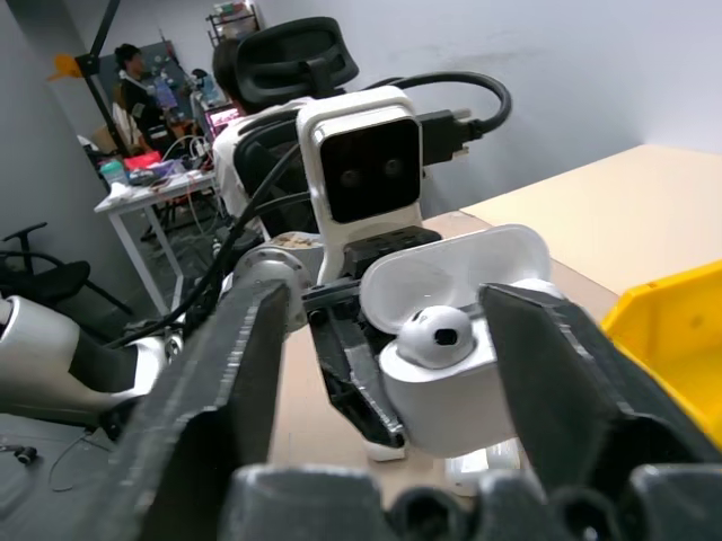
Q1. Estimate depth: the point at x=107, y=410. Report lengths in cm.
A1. 32.5 cm.

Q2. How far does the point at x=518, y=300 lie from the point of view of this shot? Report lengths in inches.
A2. 3.4 in.

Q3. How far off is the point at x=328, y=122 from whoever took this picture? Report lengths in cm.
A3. 17.3 cm.

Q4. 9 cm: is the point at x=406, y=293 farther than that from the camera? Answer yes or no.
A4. Yes.

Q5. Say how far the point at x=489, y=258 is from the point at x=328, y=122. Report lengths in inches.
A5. 3.2 in.

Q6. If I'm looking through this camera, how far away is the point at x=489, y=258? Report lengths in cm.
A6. 16.0 cm.

